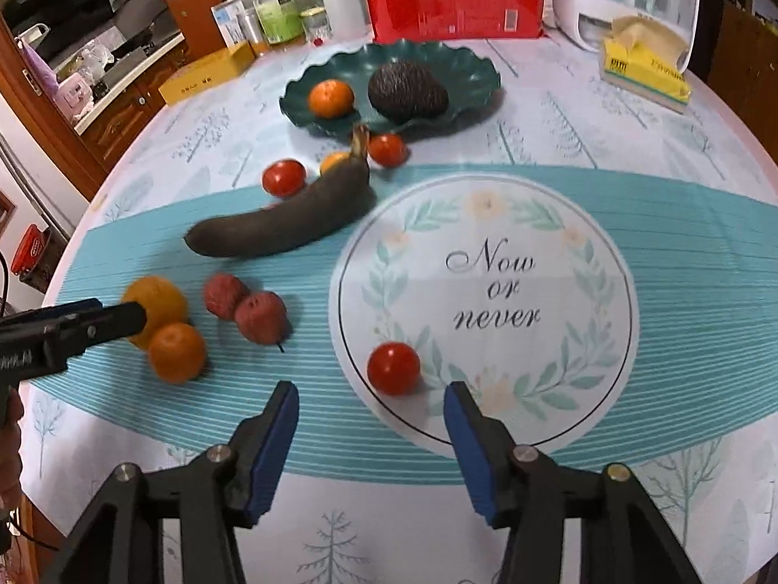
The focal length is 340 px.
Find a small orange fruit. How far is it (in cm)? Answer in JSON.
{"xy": [176, 353], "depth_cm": 17.7}
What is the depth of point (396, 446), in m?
0.161
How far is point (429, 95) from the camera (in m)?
0.240
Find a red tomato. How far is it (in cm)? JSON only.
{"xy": [395, 365], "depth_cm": 15.9}
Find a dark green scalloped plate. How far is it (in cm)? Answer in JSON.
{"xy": [471, 78], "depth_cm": 29.2}
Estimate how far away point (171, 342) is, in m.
0.178
